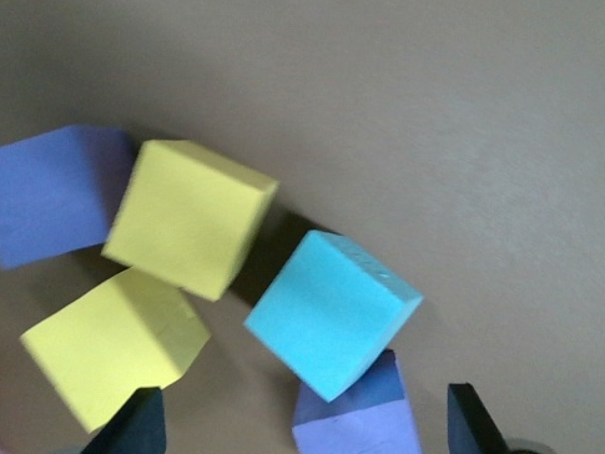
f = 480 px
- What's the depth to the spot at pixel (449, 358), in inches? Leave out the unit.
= 11.9
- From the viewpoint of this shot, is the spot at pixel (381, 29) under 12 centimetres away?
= no
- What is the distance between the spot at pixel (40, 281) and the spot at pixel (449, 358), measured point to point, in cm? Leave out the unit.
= 25.9
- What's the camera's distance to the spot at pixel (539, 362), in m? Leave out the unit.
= 0.297
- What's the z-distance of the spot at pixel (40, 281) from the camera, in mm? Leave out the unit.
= 308
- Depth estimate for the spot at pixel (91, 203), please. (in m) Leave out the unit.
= 0.241
